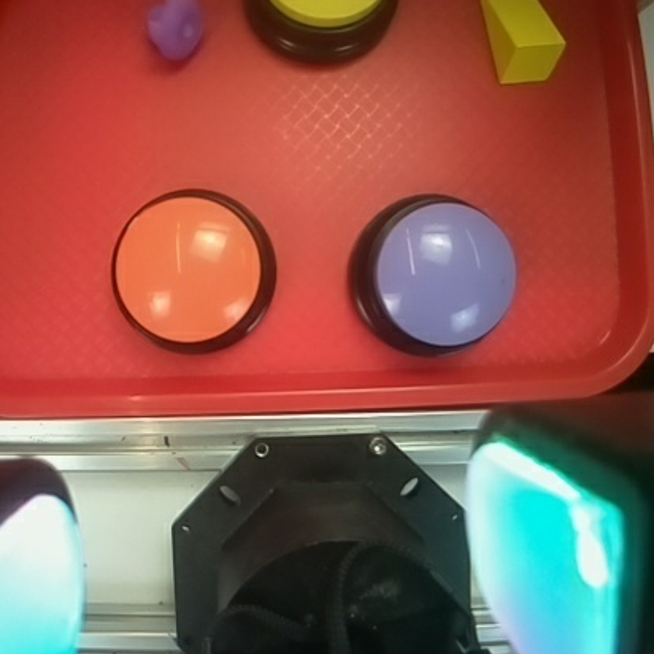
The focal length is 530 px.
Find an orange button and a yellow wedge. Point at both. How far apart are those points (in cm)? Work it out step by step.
Orange button: at (191, 267), depth ≈ 24.9 cm
Yellow wedge: at (523, 29), depth ≈ 27.2 cm
Offset across the image ≈ 21.7 cm
Depth offset = 27.2 − 24.9 = 2.3 cm
Distance = √(offset across the image² + depth offset²) = √(21.7² + 2.3²) = 21.8 cm
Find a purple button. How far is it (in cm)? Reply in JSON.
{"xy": [437, 273], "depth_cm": 25.2}
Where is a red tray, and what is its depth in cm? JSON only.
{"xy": [48, 229], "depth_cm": 28.1}
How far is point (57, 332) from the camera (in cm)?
27.8
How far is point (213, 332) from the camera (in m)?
0.249
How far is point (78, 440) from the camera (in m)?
0.275
